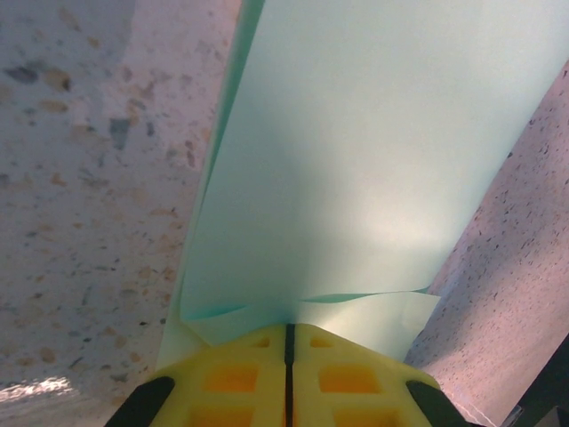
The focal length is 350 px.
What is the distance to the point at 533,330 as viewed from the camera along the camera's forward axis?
30.8cm

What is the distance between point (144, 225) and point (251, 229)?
0.069ft

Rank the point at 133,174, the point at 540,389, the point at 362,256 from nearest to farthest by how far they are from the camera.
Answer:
the point at 133,174 → the point at 362,256 → the point at 540,389

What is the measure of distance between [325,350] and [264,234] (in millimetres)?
28

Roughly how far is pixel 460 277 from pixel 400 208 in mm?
70

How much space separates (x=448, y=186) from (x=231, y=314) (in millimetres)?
77

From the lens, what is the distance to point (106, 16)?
42 millimetres

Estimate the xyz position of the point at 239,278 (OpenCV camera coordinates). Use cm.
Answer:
(-1.0, 1.4, 7.5)

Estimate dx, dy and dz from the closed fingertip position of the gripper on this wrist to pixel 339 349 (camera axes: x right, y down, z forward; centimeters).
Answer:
(1.0, -0.5, -1.9)

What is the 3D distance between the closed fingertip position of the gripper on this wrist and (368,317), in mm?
37

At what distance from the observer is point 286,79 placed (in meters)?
0.060

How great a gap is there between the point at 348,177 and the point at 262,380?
0.151ft

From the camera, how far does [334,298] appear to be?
0.329ft

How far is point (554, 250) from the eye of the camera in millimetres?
217

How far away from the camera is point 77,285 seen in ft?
0.182

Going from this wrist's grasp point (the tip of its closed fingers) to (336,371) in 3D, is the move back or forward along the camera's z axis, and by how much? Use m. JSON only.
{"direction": "back", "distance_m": 0.023}

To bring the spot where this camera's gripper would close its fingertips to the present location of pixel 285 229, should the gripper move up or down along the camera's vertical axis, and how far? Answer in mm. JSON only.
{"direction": "up", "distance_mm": 31}

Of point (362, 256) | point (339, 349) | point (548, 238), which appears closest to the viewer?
point (339, 349)

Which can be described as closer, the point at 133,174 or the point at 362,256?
the point at 133,174

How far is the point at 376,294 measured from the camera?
113 mm

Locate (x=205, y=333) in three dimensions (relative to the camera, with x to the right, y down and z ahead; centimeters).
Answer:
(-1.8, 2.7, 7.7)

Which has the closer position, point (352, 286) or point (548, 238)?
point (352, 286)

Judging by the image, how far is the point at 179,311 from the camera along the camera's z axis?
0.070 m

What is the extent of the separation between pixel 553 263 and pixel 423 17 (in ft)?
0.777

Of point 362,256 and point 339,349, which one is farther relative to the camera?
point 362,256

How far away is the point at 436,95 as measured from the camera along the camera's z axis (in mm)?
84

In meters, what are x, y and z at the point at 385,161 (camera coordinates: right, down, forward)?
(0.025, -0.013, 0.085)
